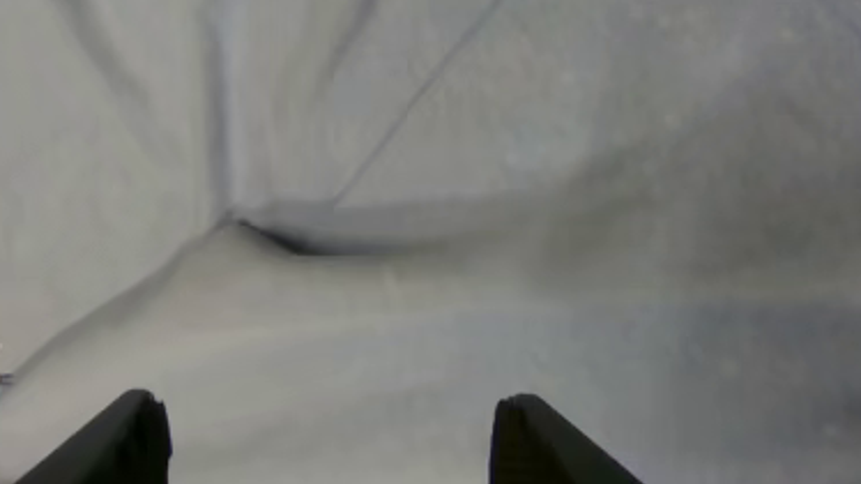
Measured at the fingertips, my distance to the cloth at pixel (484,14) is 12.1 cm.
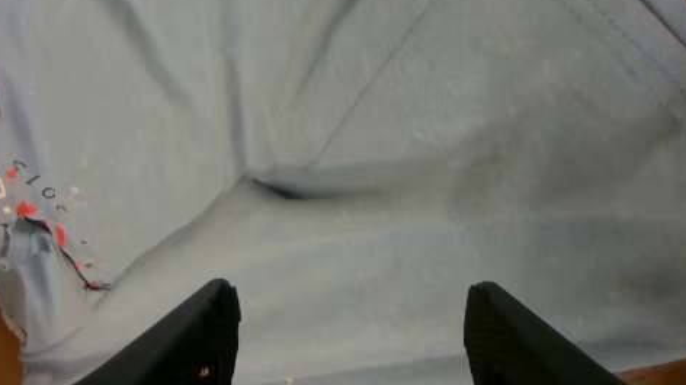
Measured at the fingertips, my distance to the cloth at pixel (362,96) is 12.0 cm.
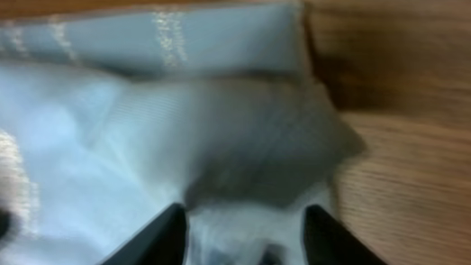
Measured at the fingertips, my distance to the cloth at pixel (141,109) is 6.4 cm.
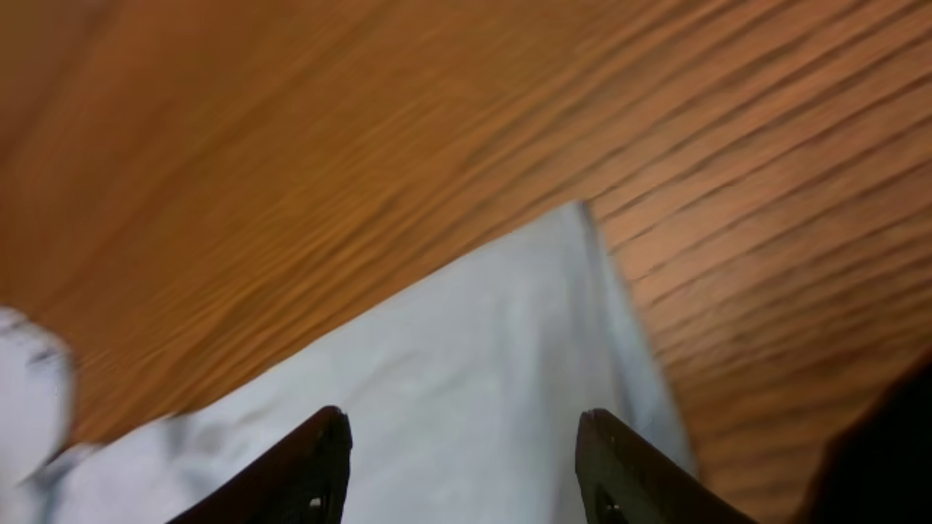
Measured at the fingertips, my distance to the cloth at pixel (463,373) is 9.0 cm.
